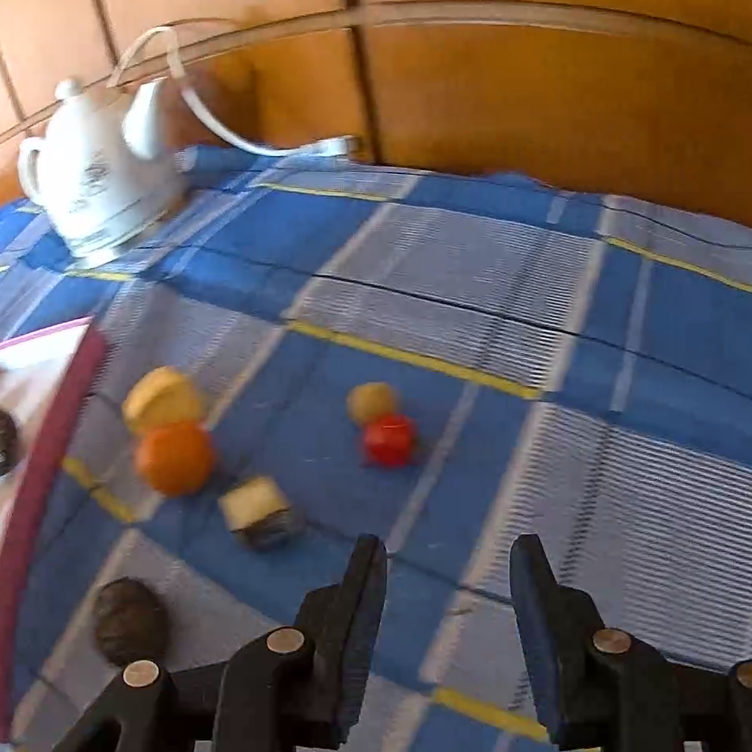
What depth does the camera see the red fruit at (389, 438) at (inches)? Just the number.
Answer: 8.9
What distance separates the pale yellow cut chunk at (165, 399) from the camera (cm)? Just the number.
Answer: 24.4
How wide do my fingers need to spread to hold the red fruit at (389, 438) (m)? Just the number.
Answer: 0.025
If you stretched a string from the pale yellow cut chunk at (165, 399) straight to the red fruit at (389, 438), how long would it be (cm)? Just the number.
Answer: 13.6
